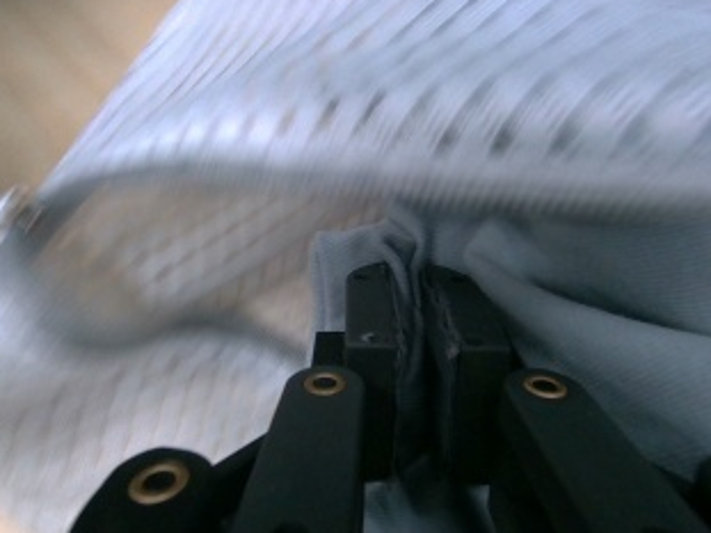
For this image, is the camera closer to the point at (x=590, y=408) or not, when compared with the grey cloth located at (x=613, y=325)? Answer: yes
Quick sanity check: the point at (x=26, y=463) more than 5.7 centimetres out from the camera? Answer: yes
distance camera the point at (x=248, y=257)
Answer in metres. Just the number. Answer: 0.130
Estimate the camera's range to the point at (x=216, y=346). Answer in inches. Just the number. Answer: 4.9
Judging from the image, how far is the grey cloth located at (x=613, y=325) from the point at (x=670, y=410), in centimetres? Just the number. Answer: 1.7
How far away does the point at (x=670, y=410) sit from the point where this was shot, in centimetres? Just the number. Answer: 8.4
